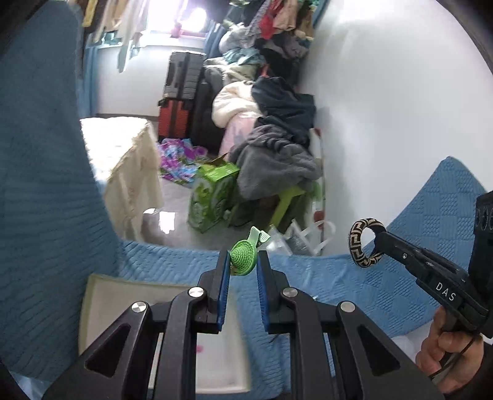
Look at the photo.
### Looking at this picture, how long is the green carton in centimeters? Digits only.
37.8

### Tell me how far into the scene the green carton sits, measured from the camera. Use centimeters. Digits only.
79.2

